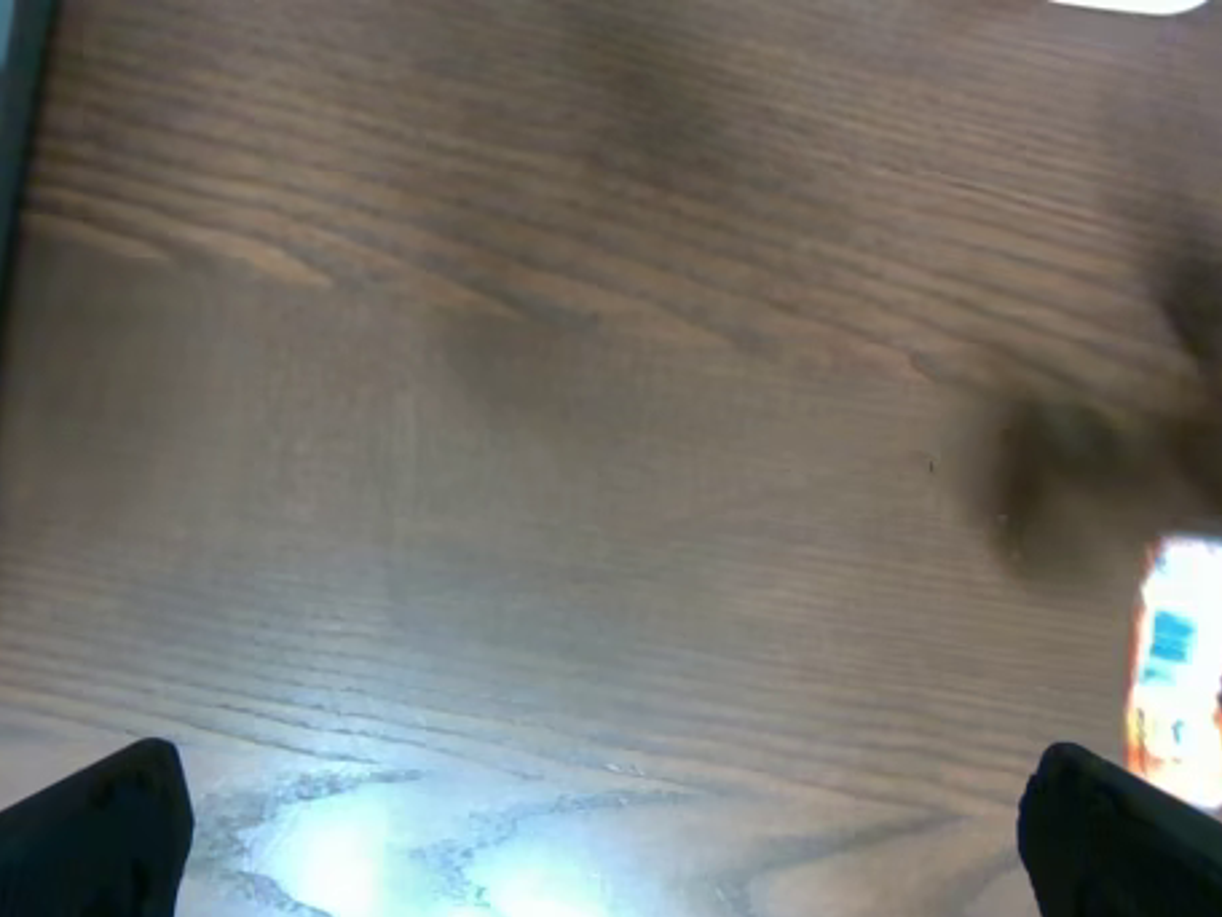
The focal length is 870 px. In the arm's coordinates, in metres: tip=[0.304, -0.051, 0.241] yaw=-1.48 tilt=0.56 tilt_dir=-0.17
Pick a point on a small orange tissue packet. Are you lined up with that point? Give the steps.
Small orange tissue packet: at (1220, 593)
Where the gripper would land: (499, 622)
Offset right in the image ≈ 0.210 m
Offset up in the image ≈ 0.016 m
Image right, in the arm's axes = (cos(yaw), sin(yaw)) = (cos(-1.48), sin(-1.48)) = (0.091, -0.996)
Image up, in the arm's axes = (-sin(yaw), cos(yaw)) = (0.996, 0.091)
Move = offset right × image right + offset up × image up = 0.210 × (0.091, -0.996) + 0.016 × (0.996, 0.091) = (0.035, -0.208) m
New position = tip + move = (0.304, -0.051) + (0.035, -0.208) = (0.339, -0.259) m
Distance to move = √(0.035² + (-0.208)²) = 0.211 m
Lined up (within 0.02 m)? 0.211 ≥ 0.02, so no
